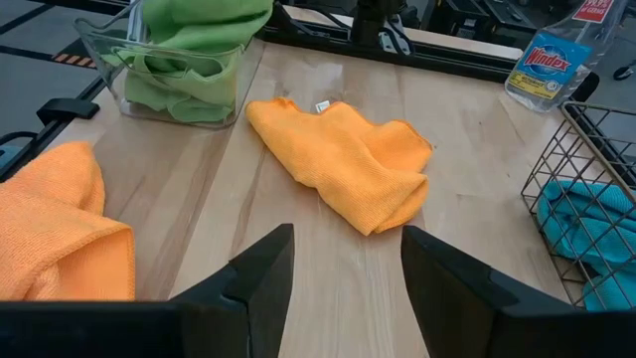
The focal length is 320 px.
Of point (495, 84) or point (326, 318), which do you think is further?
point (495, 84)

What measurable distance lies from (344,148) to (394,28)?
364mm

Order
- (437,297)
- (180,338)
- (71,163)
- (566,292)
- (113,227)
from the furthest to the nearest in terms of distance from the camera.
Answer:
(566,292) → (71,163) → (113,227) → (437,297) → (180,338)

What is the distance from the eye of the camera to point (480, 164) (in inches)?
17.07

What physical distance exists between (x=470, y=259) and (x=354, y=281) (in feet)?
0.740

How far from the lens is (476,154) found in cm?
44.6

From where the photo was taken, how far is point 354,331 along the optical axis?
264 mm

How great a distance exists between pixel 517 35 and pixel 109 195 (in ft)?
7.111

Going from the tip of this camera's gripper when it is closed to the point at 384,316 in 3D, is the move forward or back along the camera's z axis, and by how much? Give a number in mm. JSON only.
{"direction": "forward", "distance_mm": 166}

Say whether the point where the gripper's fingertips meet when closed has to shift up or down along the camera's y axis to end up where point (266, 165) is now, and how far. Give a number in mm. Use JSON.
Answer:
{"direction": "up", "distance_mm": 36}

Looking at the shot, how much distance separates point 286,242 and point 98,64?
0.385m

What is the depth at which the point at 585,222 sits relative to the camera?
12.67 inches

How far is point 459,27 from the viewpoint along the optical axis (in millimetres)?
1877

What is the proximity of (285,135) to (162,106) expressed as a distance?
150mm

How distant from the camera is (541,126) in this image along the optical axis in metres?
0.520

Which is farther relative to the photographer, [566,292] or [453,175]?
[453,175]

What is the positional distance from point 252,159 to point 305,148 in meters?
0.067

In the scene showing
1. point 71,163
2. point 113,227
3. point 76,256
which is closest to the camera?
point 76,256

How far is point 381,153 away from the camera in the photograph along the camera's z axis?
381mm

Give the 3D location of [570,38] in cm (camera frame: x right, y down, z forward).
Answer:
(37.4, -21.2, 47.3)

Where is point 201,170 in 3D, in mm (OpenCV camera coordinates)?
(-130, -11, 353)

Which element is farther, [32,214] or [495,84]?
[495,84]

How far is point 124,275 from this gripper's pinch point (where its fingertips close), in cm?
21.4

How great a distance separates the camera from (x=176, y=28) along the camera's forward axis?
0.383 metres

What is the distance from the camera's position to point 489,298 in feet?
0.201

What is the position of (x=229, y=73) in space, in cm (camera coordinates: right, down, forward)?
(-10.0, -12.0, 35.7)

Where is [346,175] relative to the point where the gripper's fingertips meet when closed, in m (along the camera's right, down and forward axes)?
(0.017, -0.024, 0.220)
